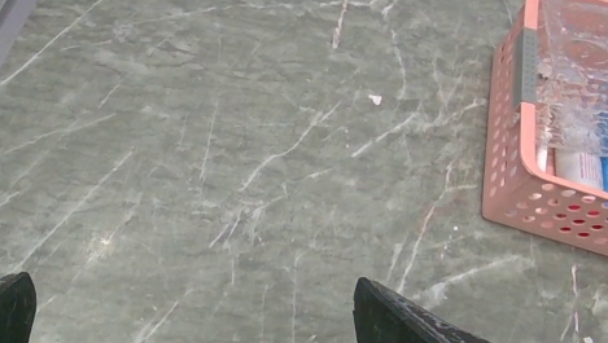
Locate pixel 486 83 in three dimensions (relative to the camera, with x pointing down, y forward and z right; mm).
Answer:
(-82, 574, 170)

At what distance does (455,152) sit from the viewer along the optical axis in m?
0.521

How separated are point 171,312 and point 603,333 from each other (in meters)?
0.334

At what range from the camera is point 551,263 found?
0.484 m

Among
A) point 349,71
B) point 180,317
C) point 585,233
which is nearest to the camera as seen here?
point 180,317

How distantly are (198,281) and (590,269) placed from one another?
32.1 cm

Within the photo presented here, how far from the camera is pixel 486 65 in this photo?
1.925ft

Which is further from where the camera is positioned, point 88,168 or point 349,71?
point 349,71

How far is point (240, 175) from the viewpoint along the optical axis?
455 millimetres

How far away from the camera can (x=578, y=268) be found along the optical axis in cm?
48.9

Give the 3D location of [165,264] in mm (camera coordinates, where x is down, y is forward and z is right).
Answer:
(69, 400, -103)

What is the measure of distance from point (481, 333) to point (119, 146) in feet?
1.035

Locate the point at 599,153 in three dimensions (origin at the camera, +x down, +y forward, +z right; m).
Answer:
(-0.013, 0.514, 0.244)

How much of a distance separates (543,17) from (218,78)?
273mm

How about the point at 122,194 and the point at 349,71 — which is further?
the point at 349,71

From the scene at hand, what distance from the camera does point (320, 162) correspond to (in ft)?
1.576

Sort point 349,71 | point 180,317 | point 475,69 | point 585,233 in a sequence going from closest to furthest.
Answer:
1. point 180,317
2. point 585,233
3. point 349,71
4. point 475,69

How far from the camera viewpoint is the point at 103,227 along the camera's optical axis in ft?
1.321

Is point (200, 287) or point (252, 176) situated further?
point (252, 176)

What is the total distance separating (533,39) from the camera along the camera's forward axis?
484mm

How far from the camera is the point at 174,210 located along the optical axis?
0.424 m

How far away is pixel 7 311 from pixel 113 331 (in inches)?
10.45

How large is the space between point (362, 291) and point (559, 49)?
39.2 centimetres
